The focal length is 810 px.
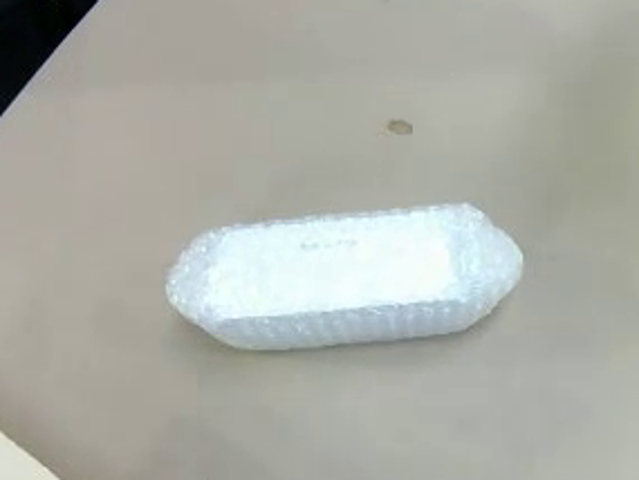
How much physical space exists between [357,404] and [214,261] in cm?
12.1

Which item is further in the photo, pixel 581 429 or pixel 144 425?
pixel 144 425

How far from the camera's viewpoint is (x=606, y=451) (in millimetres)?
429

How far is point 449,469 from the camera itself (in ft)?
1.433

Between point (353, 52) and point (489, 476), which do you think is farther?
point (353, 52)

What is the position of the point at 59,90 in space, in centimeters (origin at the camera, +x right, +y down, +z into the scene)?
(-18.3, -10.4, 54.3)

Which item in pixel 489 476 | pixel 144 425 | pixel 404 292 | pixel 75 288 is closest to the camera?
pixel 404 292

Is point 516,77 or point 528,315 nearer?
point 528,315

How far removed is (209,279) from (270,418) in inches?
3.99

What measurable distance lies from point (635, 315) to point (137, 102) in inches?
13.66

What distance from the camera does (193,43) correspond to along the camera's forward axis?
1.778ft

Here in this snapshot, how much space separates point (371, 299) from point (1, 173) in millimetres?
289

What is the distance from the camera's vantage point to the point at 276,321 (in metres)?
0.407

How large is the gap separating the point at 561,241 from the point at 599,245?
0.078 ft

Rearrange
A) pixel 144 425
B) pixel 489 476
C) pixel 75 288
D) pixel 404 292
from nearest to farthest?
pixel 404 292 → pixel 489 476 → pixel 144 425 → pixel 75 288

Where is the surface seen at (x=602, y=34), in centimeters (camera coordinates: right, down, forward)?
(18.8, -14.0, 51.2)

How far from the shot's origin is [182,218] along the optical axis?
0.502 m

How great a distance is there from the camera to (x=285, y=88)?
0.523 metres

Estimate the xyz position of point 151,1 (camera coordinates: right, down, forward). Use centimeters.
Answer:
(-12.3, -17.0, 55.8)

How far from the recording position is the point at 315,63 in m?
0.527

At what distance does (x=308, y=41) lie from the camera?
0.533 meters

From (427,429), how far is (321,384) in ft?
0.215

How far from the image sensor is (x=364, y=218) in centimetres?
40.7
